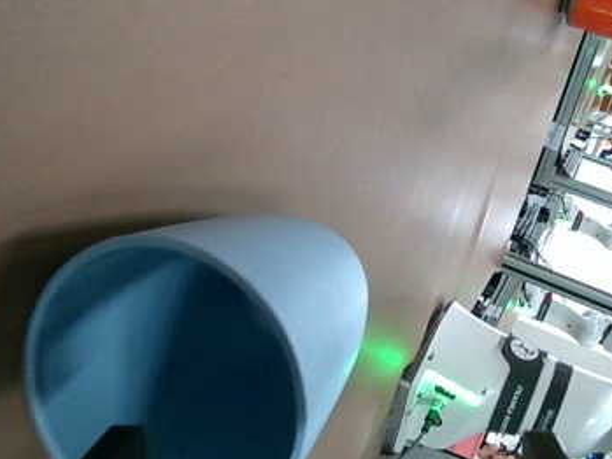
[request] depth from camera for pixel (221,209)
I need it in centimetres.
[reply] 24.7 cm.
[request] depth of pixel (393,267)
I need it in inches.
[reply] 21.1 in.
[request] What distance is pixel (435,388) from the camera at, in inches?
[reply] 32.6 in.
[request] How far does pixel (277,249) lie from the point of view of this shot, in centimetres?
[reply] 18.2 cm.
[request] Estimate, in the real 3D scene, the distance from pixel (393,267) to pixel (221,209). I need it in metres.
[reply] 0.308 m.
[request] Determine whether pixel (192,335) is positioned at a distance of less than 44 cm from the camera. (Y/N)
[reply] Y.
